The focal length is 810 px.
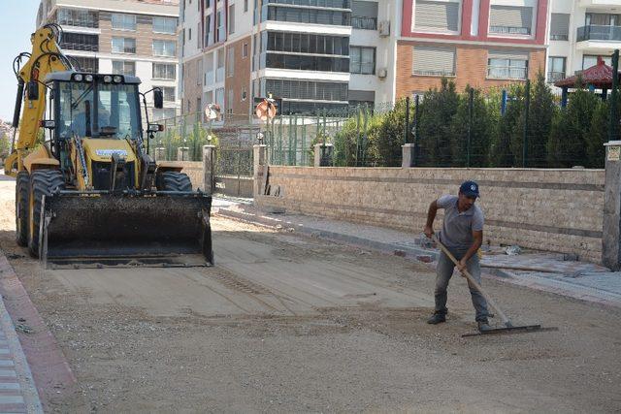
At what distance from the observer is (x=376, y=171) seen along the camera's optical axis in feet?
68.4

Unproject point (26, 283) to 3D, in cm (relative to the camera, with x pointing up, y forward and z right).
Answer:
(-98, 1042, -363)

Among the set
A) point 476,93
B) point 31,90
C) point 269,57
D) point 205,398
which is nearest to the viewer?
point 205,398

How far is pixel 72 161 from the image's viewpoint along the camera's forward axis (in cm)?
1385

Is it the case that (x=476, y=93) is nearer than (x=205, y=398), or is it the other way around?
(x=205, y=398)

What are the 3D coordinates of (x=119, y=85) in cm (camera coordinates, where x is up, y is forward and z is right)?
(216, 1448, -339)

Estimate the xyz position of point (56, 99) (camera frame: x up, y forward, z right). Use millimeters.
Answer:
(1878, 14195, -4425)

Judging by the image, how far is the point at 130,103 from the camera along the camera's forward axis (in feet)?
47.9

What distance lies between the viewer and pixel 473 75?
48219 millimetres

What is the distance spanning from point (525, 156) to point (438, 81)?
31779 mm

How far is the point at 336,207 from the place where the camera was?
22766 millimetres

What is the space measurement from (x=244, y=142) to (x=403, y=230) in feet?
46.8

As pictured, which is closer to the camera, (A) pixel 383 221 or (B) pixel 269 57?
(A) pixel 383 221

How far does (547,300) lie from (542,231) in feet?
14.6

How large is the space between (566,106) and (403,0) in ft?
105

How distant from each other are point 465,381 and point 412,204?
42.6ft

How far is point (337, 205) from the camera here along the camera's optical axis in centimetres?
2273

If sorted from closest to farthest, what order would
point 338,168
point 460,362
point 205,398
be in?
1. point 205,398
2. point 460,362
3. point 338,168

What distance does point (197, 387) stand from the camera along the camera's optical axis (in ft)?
19.7

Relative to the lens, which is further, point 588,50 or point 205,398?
point 588,50

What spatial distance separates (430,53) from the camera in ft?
156

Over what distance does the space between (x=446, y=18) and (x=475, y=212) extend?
4058 centimetres

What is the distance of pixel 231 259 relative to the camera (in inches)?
539
